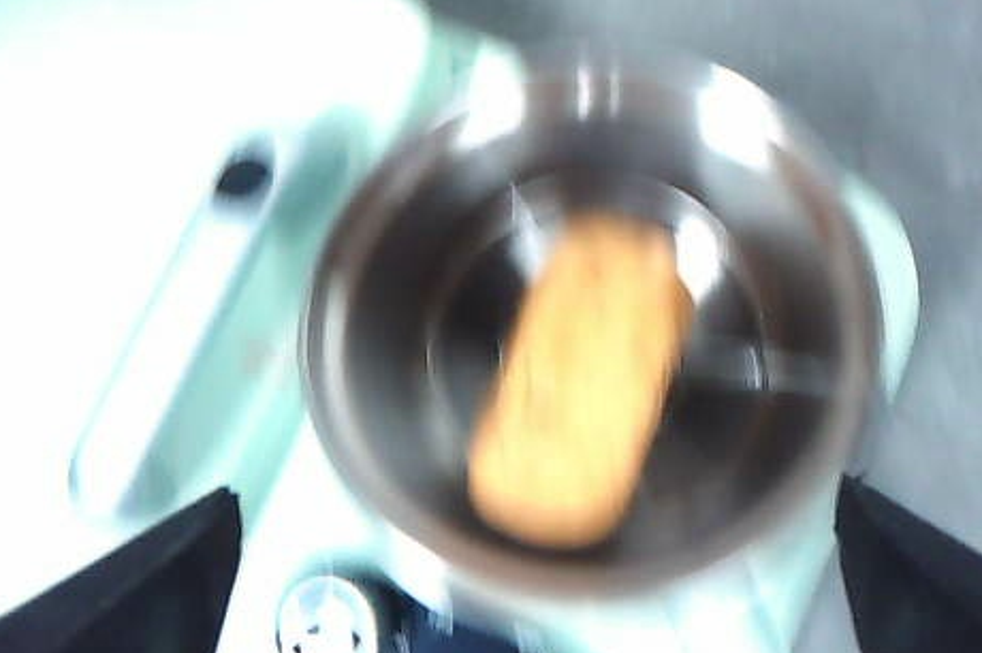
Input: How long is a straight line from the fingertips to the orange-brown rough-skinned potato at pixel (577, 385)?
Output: 13.0 cm
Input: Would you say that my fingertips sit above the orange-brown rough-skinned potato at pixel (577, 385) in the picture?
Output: no
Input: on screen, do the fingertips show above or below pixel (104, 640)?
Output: above
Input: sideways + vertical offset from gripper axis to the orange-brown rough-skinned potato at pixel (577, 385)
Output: right: 1.0 cm, down: 4.4 cm
